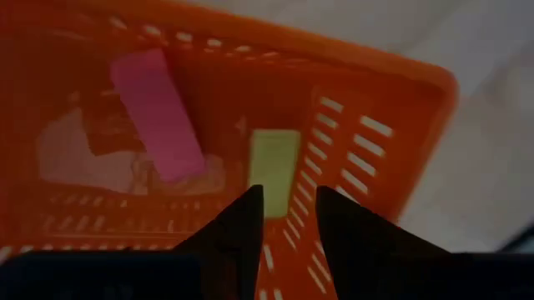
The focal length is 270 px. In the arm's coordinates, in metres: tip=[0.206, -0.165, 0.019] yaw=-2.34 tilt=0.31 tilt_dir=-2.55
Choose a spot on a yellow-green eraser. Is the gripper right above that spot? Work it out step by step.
Yellow-green eraser: pixel (274, 161)
Where the gripper would land: (274, 172)
Gap right in the image: about 0.000 m
Gap up in the image: about 0.006 m
Image right, in the arm's axes = (cos(yaw), sin(yaw)) = (cos(-2.34), sin(-2.34)) = (-0.696, -0.718)
Image up, in the arm's axes = (-sin(yaw), cos(yaw)) = (0.718, -0.696)
Move = gap right * image right + gap up * image up = 0.000 * (-0.696, -0.718) + 0.006 * (0.718, -0.696) = (0.004, -0.004) m
Target = tip + move = (0.206, -0.165) + (0.004, -0.004) = (0.210, -0.169) m
Length of the move = sqrt(0.004^2 + (-0.004)^2) = 0.006 m
Lined up (within 0.02 m)? 0.006 < 0.02, so yes
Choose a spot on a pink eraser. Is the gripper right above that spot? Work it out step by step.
Pink eraser: pixel (157, 112)
Where the gripper would land: (274, 172)
Gap right in the image: about -0.048 m
Gap up in the image: about 0.033 m
Image right, in the arm's axes = (cos(yaw), sin(yaw)) = (cos(-2.34), sin(-2.34)) = (-0.696, -0.718)
Image up, in the arm's axes = (-sin(yaw), cos(yaw)) = (0.718, -0.696)
Move = gap right * image right + gap up * image up = -0.048 * (-0.696, -0.718) + 0.033 * (0.718, -0.696) = (0.057, 0.011) m
Target = tip + move = (0.206, -0.165) + (0.057, 0.011) = (0.263, -0.154) m
Length of the move = sqrt(0.057^2 + 0.011^2) = 0.058 m
Lined up (within 0.02 m)? 0.058 >= 0.02, so no
